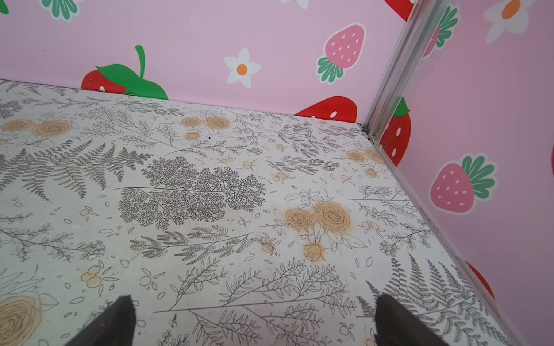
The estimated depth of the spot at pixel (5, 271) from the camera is 16.6 cm.
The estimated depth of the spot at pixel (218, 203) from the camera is 26.0 cm.
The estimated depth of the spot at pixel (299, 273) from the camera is 22.1 cm.
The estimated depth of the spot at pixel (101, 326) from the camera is 7.2 cm.
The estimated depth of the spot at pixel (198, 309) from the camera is 18.0 cm.
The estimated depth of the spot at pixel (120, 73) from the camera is 40.7 cm.
